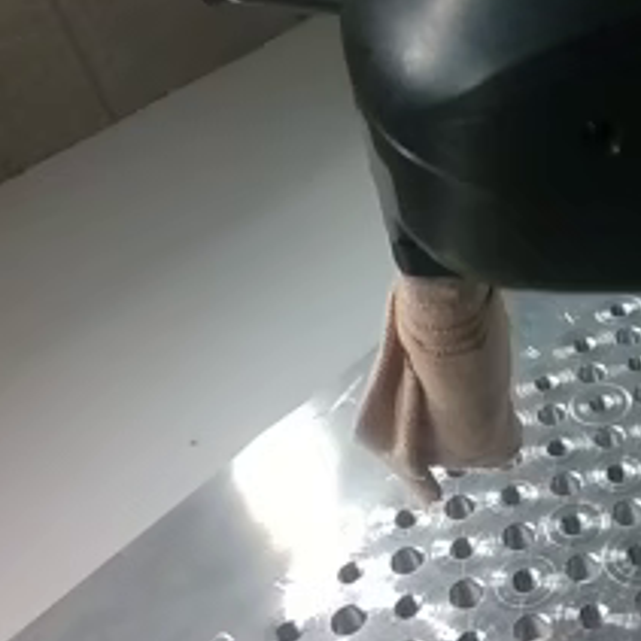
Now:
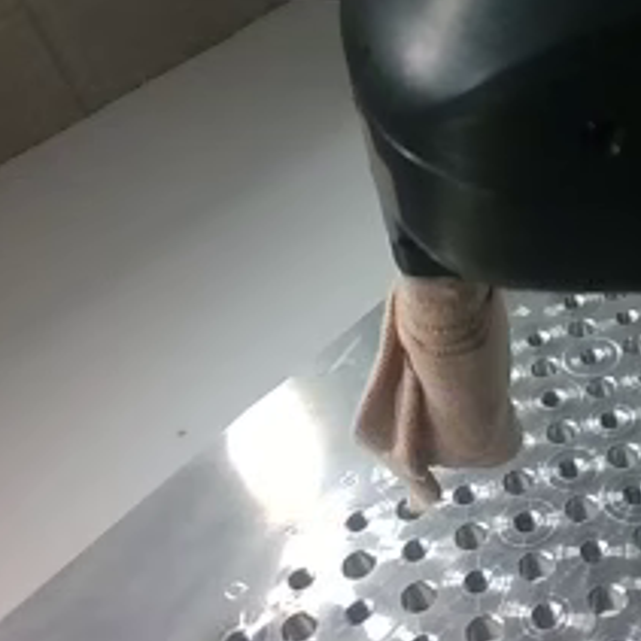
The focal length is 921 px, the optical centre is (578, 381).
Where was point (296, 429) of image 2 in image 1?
[293, 470]
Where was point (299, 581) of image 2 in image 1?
[286, 635]
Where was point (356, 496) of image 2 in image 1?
[351, 546]
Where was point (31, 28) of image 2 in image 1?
[62, 35]
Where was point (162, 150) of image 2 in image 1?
[186, 159]
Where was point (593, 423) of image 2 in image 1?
[599, 476]
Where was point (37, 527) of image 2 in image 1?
[46, 532]
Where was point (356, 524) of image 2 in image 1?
[349, 575]
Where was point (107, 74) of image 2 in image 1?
[135, 82]
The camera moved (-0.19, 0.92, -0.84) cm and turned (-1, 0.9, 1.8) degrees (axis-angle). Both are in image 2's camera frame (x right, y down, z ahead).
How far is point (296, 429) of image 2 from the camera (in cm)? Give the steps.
Same point in image 1: (293, 470)
Lens distortion: small
Corrected for the turn = (293, 470) rotated by (1, -0.9, -1.8) degrees = (280, 463)
Shift in y = 463 - 429 = 34 px
Pixels from centre = 463 - 381 = 82 px
Depth = (focal length × move down - pixels from centre × move ahead) / shift = (921 × 0.92 - 82 × (-0.84)) / 34 = (847.32 - (-68.88)) / 34 = 916.2 / 34 = 26.9 cm
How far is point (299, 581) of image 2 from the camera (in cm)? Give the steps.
Same point in image 1: (286, 635)
Lens distortion: small
Corrected for the turn = (286, 635) rotated by (1, -0.9, -1.8) degrees = (279, 628)
Shift in y = 628 - 581 = 47 px
Pixels from centre = 628 - 381 = 247 px
Depth = (focal length × move down - pixels from centre × move ahead) / shift = (921 × 0.92 - 247 × (-0.84)) / 47 = (847.32 - (-207.48)) / 47 = 1054.8 / 47 = 22.4 cm
